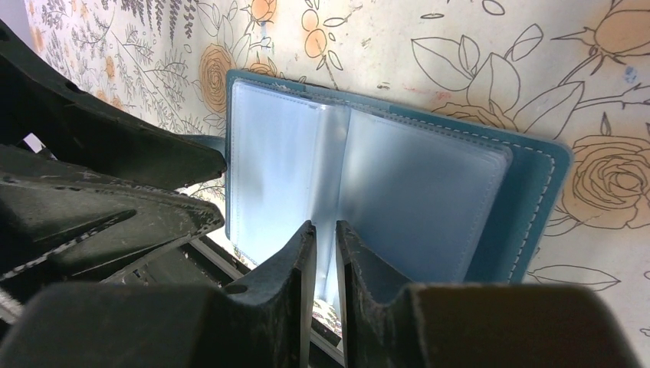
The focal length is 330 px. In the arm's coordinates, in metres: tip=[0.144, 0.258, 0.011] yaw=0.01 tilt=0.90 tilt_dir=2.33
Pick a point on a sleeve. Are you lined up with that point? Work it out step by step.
Sleeve: pixel (414, 191)
Going straight down, the gripper lands at: (328, 227)
Gap right in the picture ≈ 0.040 m
Gap up in the picture ≈ 0.024 m
Picture right, in the arm's axes = (cos(yaw), sin(yaw)) = (cos(0.01), sin(0.01)) = (1.000, 0.010)
Picture up, in the arm's axes = (-sin(yaw), cos(yaw)) = (-0.010, 1.000)
Move = gap right · picture right + gap up · picture up = 0.040 · (1.000, 0.010) + 0.024 · (-0.010, 1.000) = (0.040, 0.024) m
Target = tip + move = (0.144, 0.258) + (0.040, 0.024) = (0.184, 0.282) m
Distance to move = √(0.040² + 0.024²) = 0.047 m
Lined up (within 0.02 m)? 0.047 ≥ 0.02, so no
